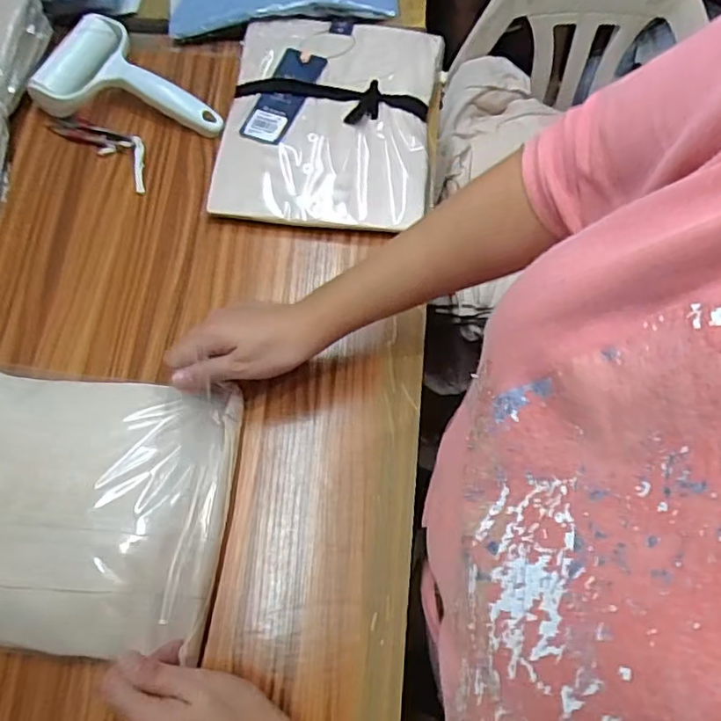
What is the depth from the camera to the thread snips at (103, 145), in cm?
60.2
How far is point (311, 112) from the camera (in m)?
0.587
